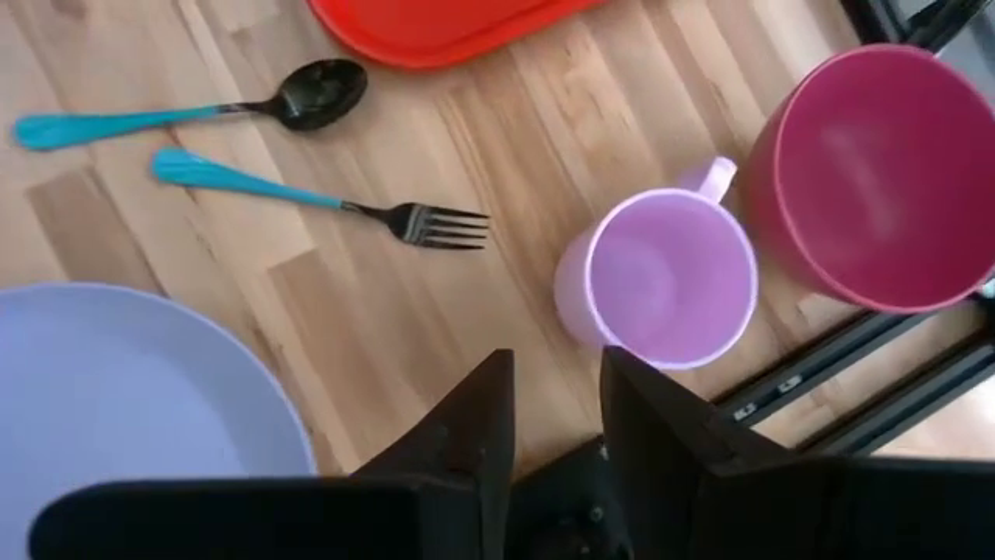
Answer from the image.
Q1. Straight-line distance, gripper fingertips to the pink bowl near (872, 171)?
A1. 33.7 centimetres

